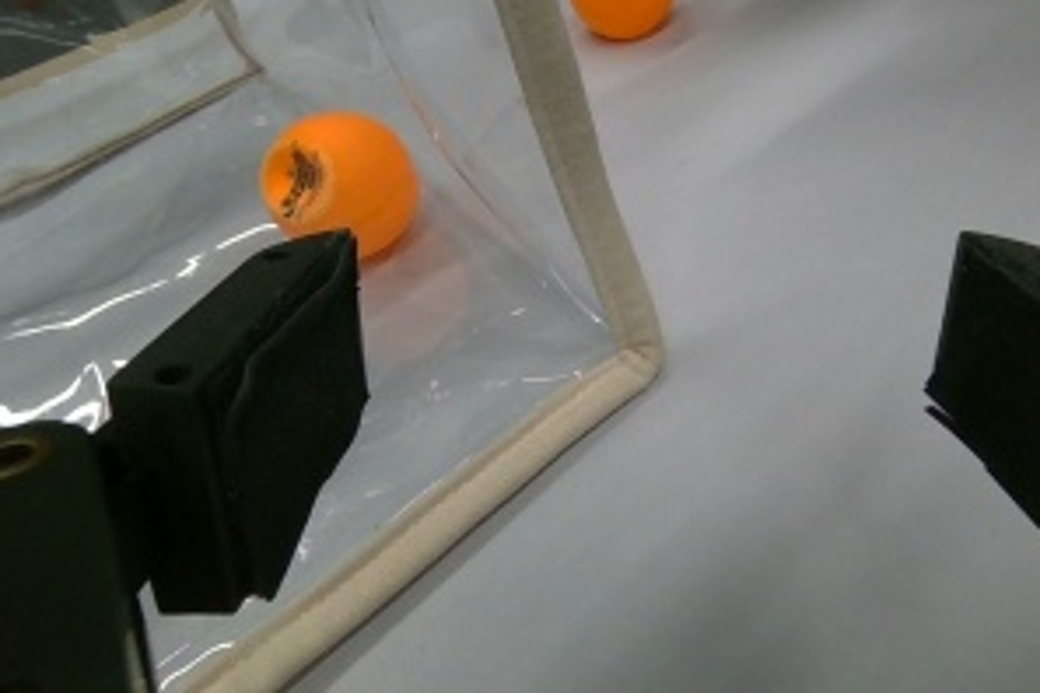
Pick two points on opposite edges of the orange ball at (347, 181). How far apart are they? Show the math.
True size ≈ 4.0 cm
Opposite edges: (268, 157), (415, 203)
Apparent size = √((415 - 268)² + (203 - 157)²) = 154 px
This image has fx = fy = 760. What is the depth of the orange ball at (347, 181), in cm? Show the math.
Depth = focal length · true size / apparent size = 760 · 4.0 / 154 = 19.7 cm
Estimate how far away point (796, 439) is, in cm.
15.4
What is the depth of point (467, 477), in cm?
15.8
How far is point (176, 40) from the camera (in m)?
0.368
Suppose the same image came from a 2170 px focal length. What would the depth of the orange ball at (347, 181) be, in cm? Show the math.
Depth = focal length · true size / apparent size = 2170 · 4.0 / 154 = 56.4 cm
